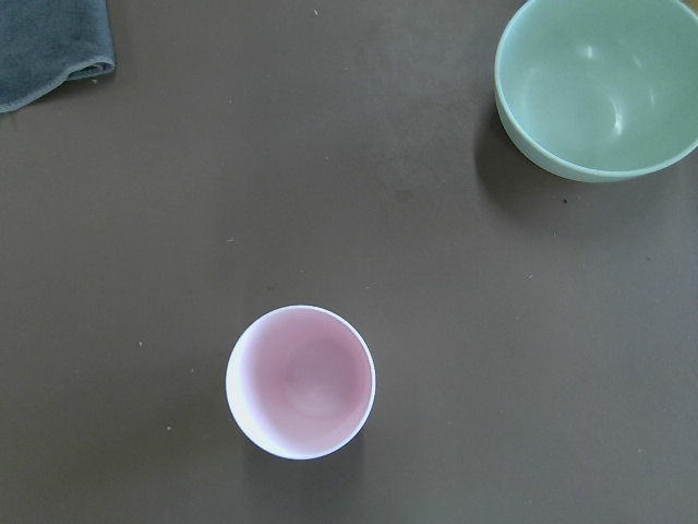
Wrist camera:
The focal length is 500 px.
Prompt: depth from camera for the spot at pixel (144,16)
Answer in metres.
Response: 0.40m

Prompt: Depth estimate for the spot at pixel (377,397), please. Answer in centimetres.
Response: 33cm

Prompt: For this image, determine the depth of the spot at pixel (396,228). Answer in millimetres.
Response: 354mm

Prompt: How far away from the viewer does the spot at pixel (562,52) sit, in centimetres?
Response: 35cm

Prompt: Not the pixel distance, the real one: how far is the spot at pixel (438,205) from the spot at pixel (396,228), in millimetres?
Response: 34mm

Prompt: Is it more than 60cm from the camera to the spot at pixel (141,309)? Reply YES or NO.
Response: NO

